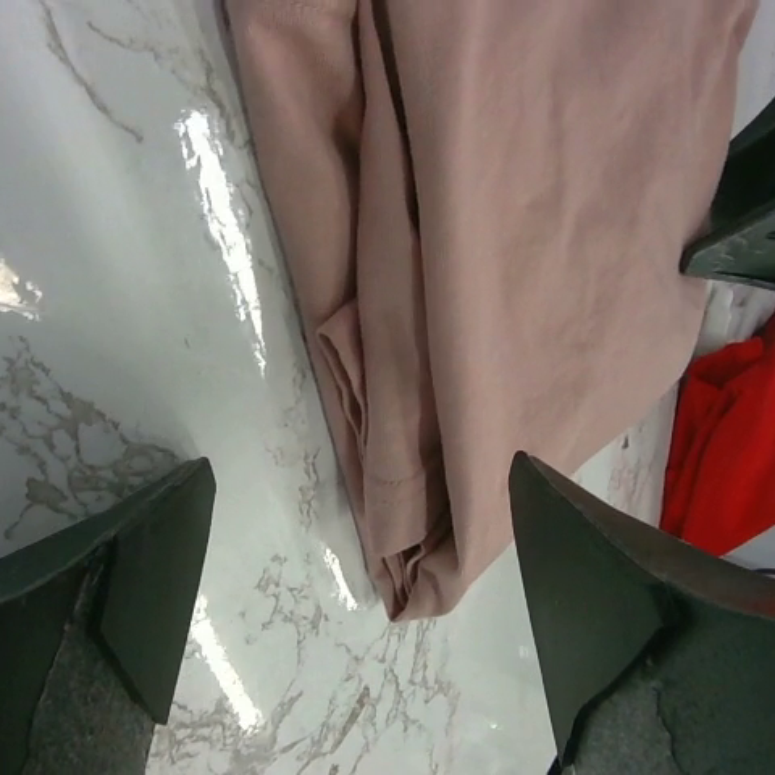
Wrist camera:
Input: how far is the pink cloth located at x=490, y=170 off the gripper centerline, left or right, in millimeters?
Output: 33 to the right
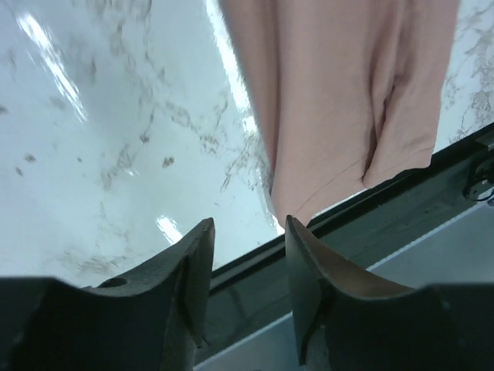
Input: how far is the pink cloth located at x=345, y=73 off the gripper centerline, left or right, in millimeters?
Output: 80 to the right
